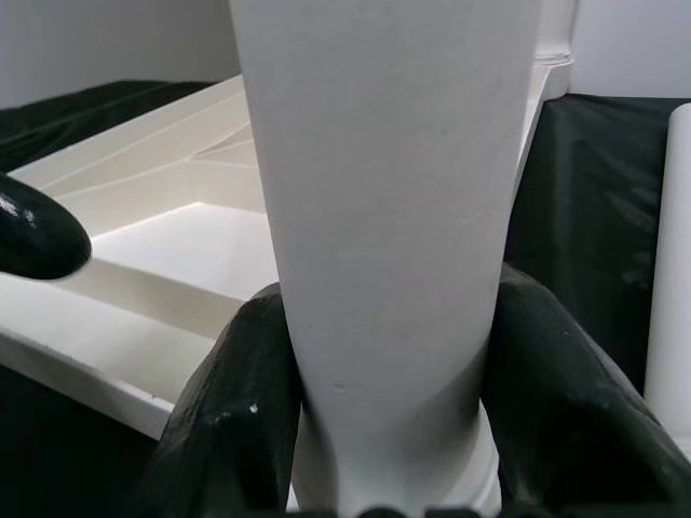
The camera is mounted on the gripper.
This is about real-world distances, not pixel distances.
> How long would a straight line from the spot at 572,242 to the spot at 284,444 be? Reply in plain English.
They're about 24.8 cm apart.
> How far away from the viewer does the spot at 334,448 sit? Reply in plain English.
Roughly 7.4 cm from the viewpoint.
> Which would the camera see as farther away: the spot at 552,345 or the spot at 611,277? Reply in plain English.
My answer is the spot at 611,277.
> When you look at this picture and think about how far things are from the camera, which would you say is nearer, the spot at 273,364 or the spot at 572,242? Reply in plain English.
It's the spot at 273,364.
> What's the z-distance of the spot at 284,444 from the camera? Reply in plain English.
Estimated at 6.5 cm.
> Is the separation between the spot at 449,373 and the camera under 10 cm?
Yes
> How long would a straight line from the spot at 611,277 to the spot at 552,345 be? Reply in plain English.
Close to 20.7 cm.
